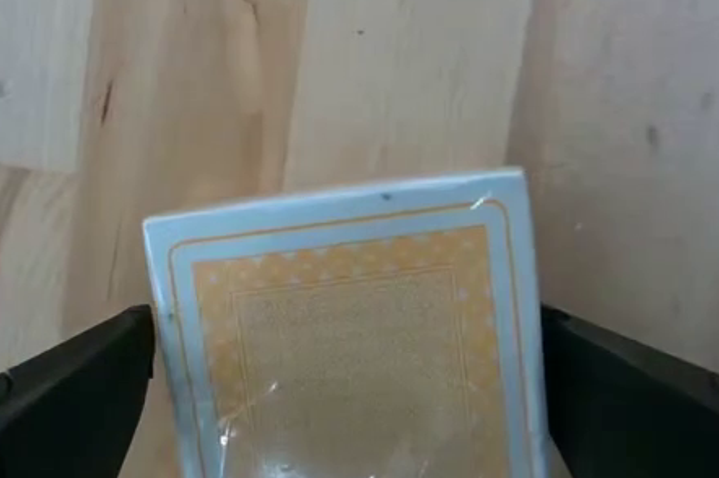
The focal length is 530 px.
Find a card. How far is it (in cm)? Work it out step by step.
Position in the image: (347, 295)
Endpoints: (172, 382), (539, 343)
Span in the image = √((539 − 172)² + (382 − 343)²) = 369 px
Real span ≈ 6.3 cm
Depth = focal length × real span / span in the image = 530 × 6.3 / 369 = 9.0 cm
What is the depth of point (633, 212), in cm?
10.2
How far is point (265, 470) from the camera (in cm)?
9.2
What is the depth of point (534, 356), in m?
0.087
